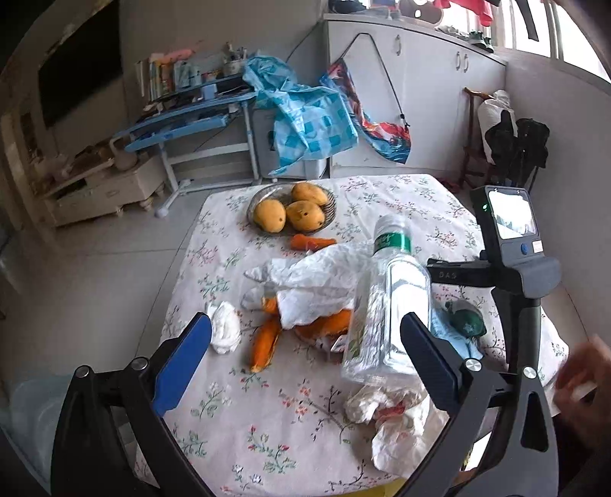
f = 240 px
Relative to the camera, the point at (274, 419) sits at a depth of 170 mm.
Relative to the camera, the point at (451, 113) sits at a depth of 1035 mm.
Relative to the camera, the point at (222, 319) sits at a depth of 234 mm.
Relative to the camera, the point at (204, 159) sits at a depth of 1421 mm.
Relative to the camera, the point at (383, 143) sits at a depth of 1140 mm.
